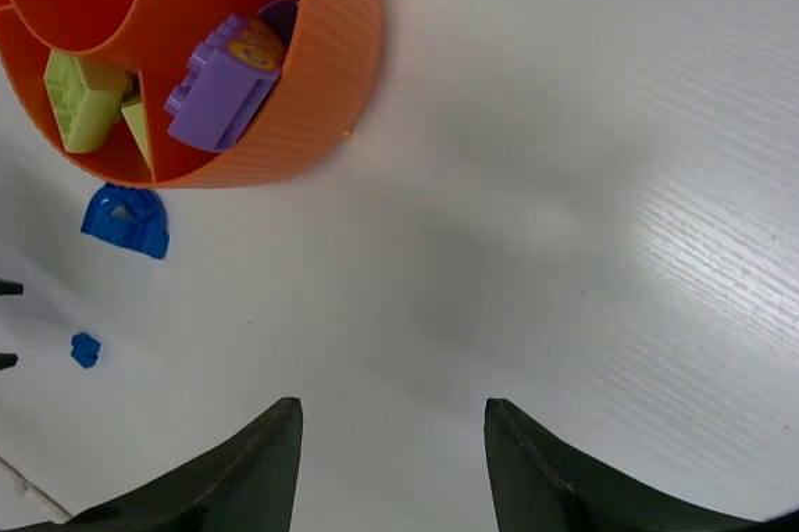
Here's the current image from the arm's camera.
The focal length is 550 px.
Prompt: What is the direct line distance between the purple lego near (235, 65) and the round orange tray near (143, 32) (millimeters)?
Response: I get 47 mm.

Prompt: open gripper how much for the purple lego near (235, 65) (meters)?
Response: About 0.025 m across.

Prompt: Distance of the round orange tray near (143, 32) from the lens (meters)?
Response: The depth is 0.182 m.

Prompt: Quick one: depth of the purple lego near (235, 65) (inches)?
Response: Close to 6.4 in.

